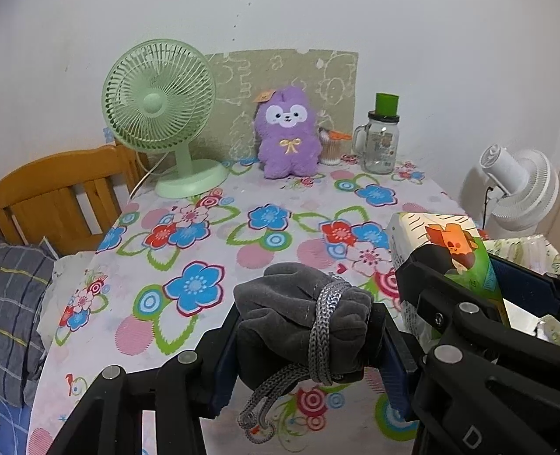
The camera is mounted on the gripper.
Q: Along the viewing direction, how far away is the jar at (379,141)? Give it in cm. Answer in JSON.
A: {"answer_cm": 54.1}
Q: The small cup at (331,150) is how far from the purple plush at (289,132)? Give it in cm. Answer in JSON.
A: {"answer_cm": 12.3}
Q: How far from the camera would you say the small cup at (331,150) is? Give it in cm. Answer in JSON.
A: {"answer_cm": 61.0}
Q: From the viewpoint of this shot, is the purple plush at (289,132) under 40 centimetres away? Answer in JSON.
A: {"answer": false}
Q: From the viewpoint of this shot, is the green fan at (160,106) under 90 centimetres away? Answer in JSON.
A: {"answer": true}
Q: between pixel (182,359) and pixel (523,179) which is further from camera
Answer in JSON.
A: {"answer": "pixel (523,179)"}
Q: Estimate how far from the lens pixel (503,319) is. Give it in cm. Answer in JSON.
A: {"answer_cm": 8.6}
